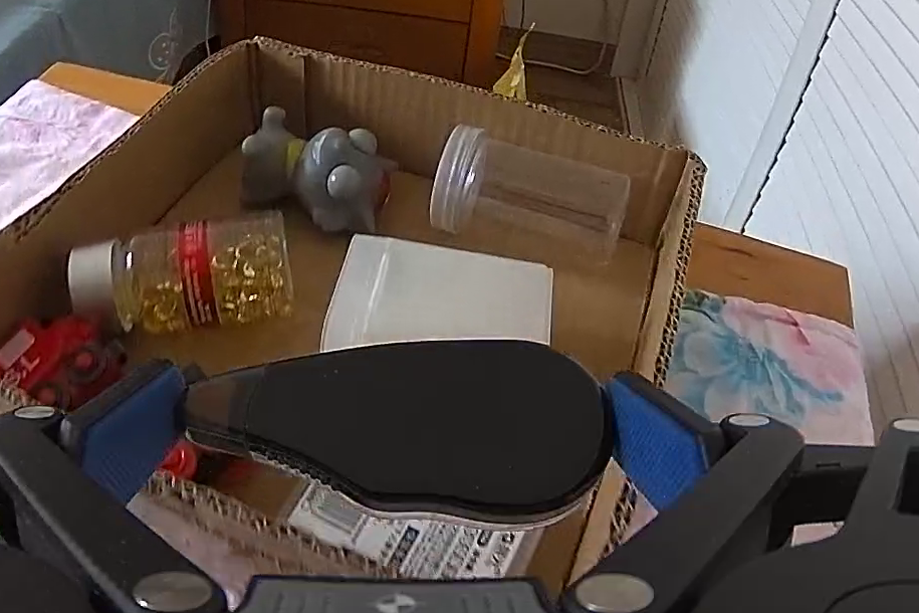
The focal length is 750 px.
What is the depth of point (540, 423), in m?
0.125
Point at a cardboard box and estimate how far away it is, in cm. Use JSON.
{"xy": [178, 163], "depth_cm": 37.5}
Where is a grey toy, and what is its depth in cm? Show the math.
Location: (333, 172)
Opposite edges: (243, 154), (388, 191)
Size in the image = sqrt((388 - 243)^2 + (191 - 154)^2) = 150 px
Physical size ≈ 7.3 cm
Distance from the camera = focal length * physical size / size in the image = 750 * 7.3 / 150 = 36.5 cm
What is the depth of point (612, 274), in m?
0.362
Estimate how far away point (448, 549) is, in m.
0.239
